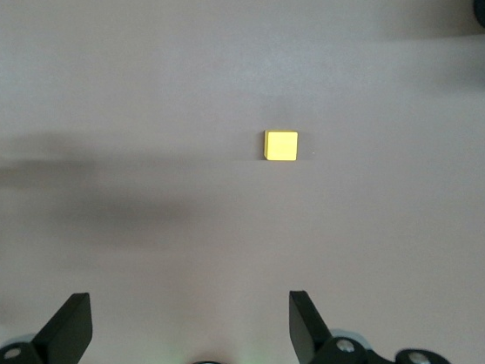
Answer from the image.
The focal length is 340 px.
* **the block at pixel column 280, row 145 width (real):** 5.6 cm
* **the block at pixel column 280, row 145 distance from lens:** 57.8 cm
